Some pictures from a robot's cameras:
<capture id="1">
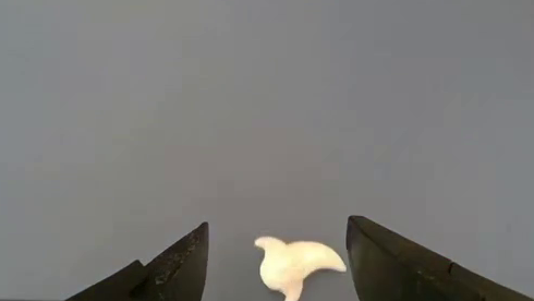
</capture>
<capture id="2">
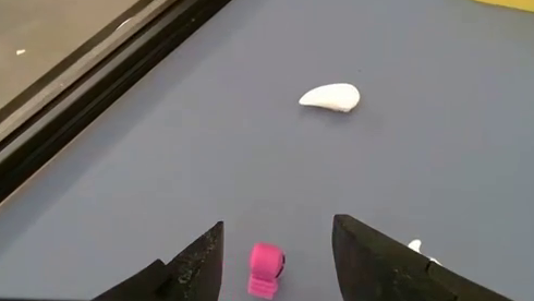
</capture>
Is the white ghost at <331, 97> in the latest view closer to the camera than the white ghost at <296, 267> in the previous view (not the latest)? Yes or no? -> no
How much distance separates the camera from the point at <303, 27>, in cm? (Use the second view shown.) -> 24.3 centimeters
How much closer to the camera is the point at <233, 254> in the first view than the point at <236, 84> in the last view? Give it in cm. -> 8.2 centimeters
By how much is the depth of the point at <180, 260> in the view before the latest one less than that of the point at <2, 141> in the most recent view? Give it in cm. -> 10.8 centimeters
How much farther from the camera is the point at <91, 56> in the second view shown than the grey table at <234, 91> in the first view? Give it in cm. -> 4.3 centimeters
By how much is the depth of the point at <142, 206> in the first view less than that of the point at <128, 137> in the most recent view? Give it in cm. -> 5.6 centimeters
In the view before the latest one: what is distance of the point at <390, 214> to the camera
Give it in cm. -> 14.6 centimeters
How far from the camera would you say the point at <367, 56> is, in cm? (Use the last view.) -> 22.5 centimeters
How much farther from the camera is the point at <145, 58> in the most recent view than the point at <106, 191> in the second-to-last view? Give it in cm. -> 8.0 centimeters
